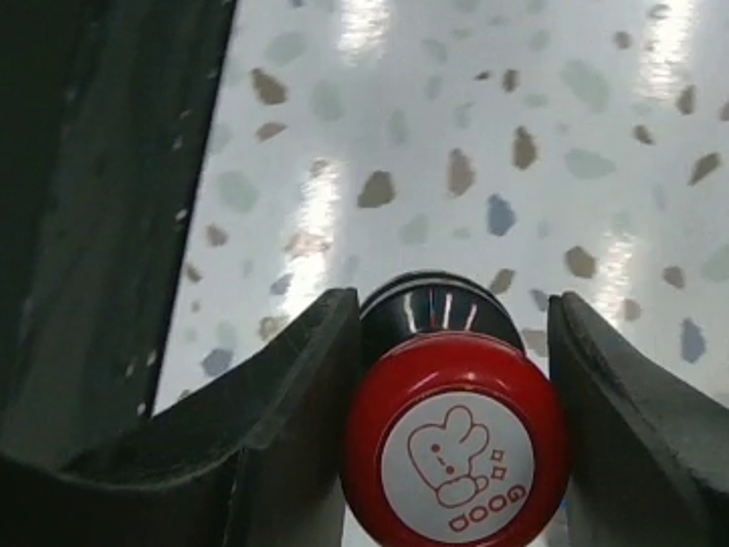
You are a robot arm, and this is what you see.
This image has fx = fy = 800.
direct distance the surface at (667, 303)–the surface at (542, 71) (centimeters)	11.9
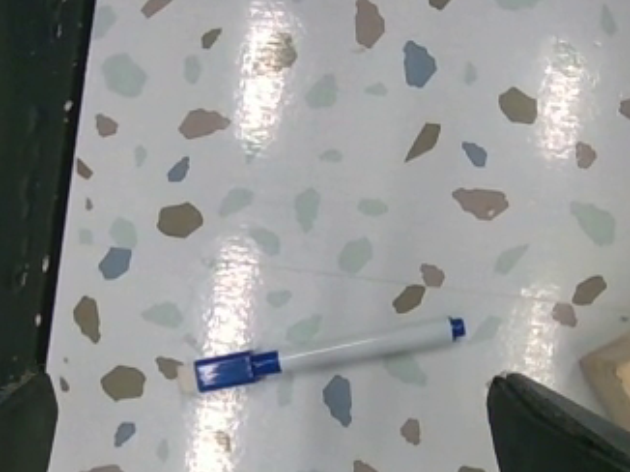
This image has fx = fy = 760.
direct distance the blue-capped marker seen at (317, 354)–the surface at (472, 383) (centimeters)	6.0
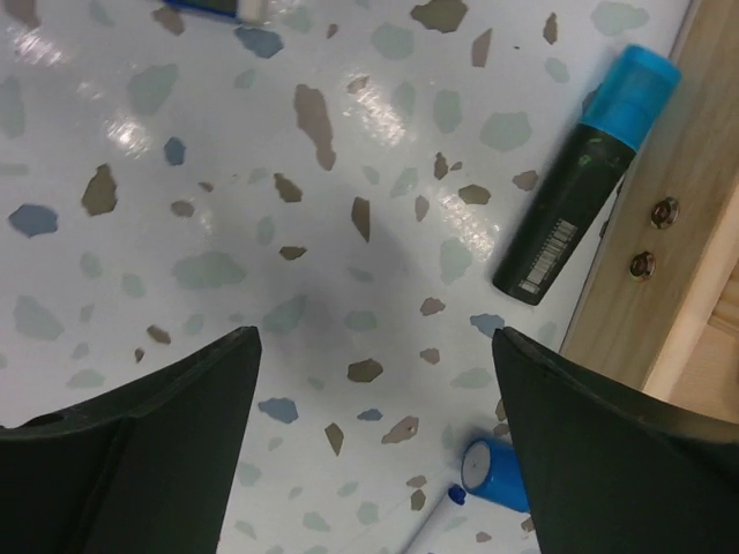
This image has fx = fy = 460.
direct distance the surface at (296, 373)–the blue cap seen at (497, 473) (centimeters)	10.3
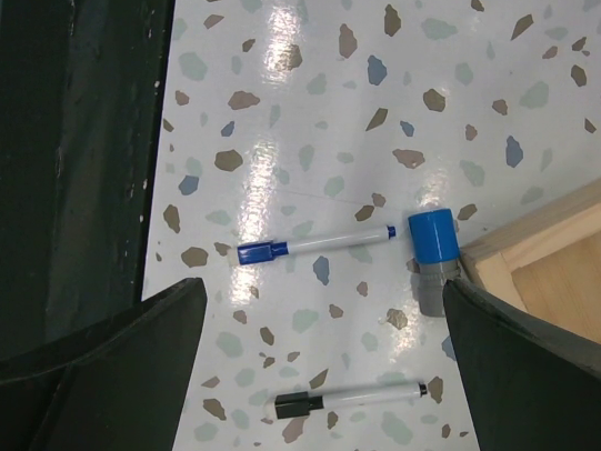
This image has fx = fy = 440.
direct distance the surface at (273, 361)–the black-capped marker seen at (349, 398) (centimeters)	5.8
